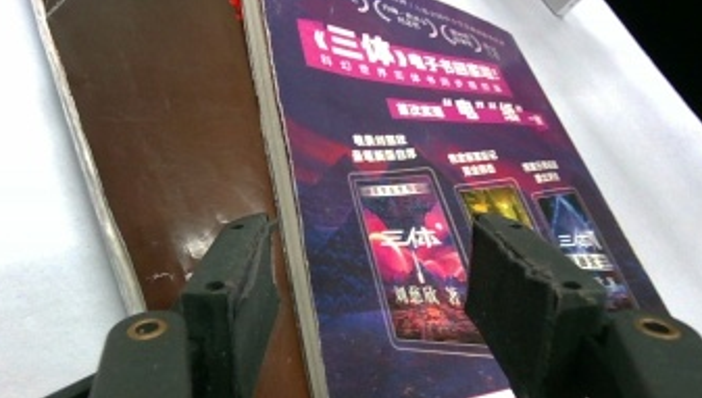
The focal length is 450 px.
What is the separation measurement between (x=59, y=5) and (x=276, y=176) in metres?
0.08

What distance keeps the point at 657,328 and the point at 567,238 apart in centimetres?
13.6

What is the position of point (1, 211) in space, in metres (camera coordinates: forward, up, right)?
(0.101, -0.003, -0.082)

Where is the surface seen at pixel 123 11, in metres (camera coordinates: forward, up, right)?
(0.143, 0.060, -0.073)

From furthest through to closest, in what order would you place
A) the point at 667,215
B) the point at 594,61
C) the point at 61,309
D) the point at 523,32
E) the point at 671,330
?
the point at 594,61
the point at 523,32
the point at 667,215
the point at 61,309
the point at 671,330

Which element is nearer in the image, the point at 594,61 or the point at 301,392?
the point at 301,392

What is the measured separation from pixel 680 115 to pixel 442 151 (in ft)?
1.26

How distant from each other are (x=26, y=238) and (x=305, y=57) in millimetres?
107

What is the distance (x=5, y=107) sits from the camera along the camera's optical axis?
114 millimetres

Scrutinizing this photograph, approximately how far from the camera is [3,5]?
12.8 centimetres

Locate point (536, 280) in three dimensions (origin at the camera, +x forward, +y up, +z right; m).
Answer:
(0.076, -0.014, 0.031)

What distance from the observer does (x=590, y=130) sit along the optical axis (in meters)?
0.31

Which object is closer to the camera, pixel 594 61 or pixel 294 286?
pixel 294 286

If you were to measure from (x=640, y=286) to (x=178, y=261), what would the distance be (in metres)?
0.20

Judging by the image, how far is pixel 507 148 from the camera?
20.6 cm

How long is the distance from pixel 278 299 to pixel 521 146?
14.7 centimetres

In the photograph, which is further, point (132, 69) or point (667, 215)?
point (667, 215)

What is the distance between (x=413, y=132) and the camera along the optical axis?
0.583ft

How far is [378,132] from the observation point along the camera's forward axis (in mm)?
167

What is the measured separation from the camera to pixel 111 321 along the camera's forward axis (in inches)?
4.01

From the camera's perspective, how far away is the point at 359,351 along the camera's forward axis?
0.12m

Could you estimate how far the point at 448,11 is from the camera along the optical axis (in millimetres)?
245

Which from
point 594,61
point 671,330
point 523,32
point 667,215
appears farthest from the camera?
point 594,61
